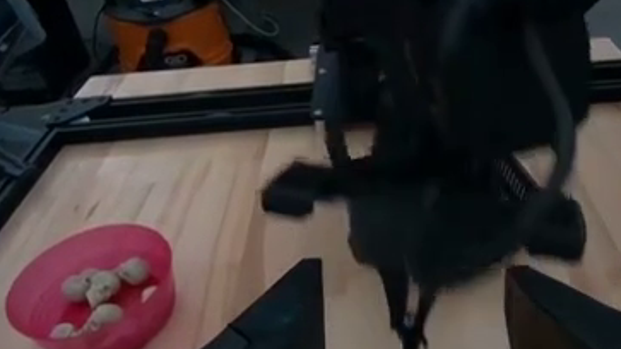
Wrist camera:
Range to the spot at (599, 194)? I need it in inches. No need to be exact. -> around 19 in
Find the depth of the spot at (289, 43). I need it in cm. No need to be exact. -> around 281 cm
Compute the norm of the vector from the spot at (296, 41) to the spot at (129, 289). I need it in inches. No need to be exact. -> around 96 in
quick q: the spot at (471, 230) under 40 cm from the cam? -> yes
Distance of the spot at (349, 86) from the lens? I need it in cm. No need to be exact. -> around 55 cm
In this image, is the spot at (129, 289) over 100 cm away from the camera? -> no
